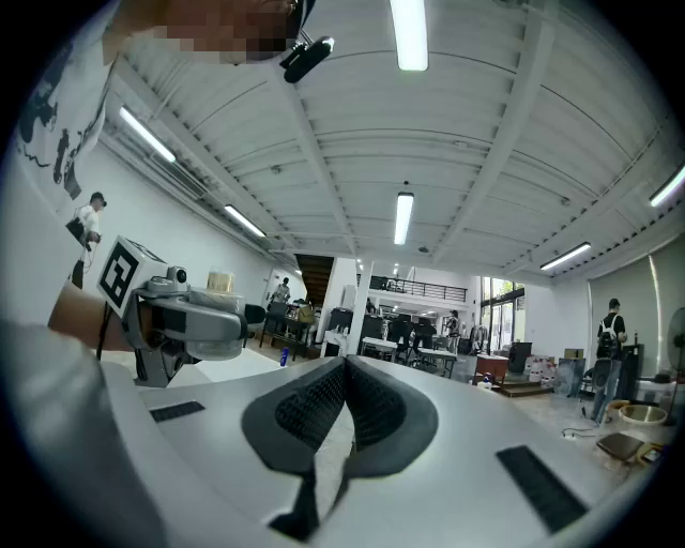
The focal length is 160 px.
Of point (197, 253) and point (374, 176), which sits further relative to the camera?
point (197, 253)

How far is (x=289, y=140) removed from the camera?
1.59 m

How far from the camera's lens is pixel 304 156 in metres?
1.81

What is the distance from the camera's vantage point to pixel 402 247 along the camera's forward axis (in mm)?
3588

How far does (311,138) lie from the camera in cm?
151.9

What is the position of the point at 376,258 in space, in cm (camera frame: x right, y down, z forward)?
(84.7, -43.6, 420.2)

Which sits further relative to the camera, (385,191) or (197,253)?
(197,253)

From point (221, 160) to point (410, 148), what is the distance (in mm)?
2741

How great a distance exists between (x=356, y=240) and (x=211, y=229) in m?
3.98

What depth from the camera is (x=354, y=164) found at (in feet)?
6.01

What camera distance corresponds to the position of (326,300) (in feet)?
14.29

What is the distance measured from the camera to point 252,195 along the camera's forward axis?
2.67 meters

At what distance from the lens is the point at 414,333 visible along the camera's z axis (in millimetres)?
3593

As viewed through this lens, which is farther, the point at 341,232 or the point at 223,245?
the point at 223,245

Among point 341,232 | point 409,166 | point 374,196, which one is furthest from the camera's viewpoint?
point 341,232

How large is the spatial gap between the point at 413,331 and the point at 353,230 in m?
2.78

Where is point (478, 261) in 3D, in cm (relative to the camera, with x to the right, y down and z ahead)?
(336.2, -33.2, 334.1)

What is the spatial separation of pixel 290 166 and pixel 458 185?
2331 mm

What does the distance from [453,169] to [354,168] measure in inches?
49.15

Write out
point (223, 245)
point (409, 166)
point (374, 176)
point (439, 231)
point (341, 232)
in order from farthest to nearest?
point (223, 245)
point (341, 232)
point (439, 231)
point (374, 176)
point (409, 166)

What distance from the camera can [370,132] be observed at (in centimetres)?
138.8

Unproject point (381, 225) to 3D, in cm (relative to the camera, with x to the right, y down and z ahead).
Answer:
(71.4, -95.0, 296.8)

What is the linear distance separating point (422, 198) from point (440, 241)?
1.25m
